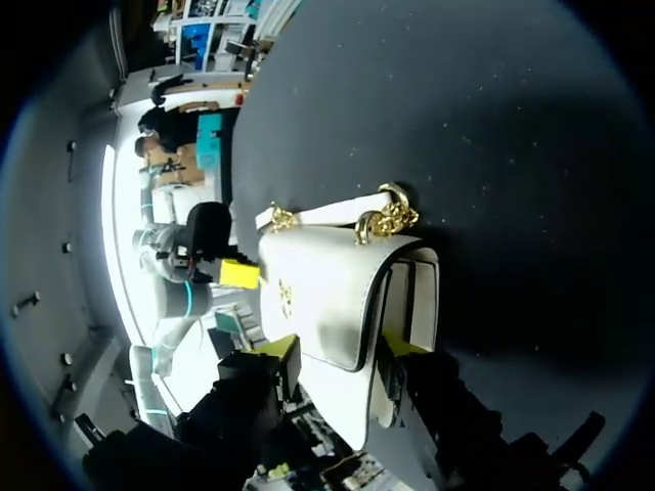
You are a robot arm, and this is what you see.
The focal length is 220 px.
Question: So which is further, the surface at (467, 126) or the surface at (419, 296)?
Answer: the surface at (419, 296)

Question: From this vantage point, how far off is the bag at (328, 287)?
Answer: 112 mm

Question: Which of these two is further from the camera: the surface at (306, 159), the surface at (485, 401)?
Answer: the surface at (306, 159)

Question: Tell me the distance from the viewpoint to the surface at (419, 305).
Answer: 105 mm

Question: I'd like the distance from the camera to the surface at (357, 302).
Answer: 93 mm

